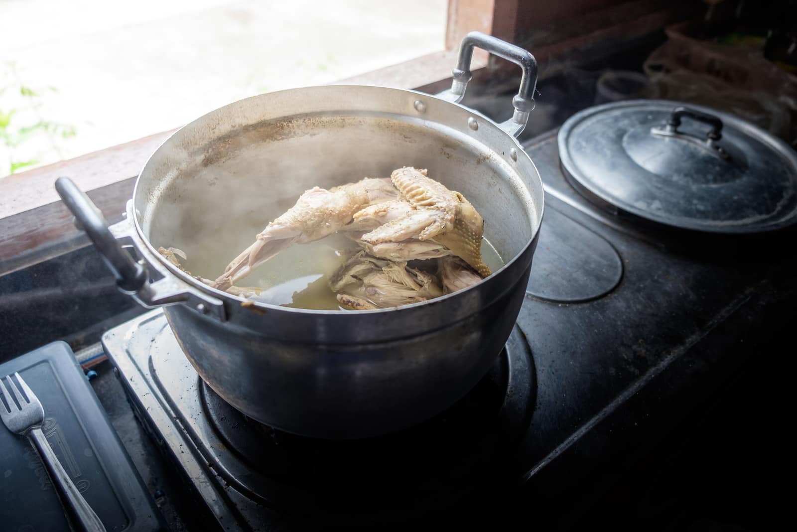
Based on the photo, the length of the pot rim is estimated at 27.4 centimeters.
The pot rim appears at a camera distance of 40.0 centimeters.
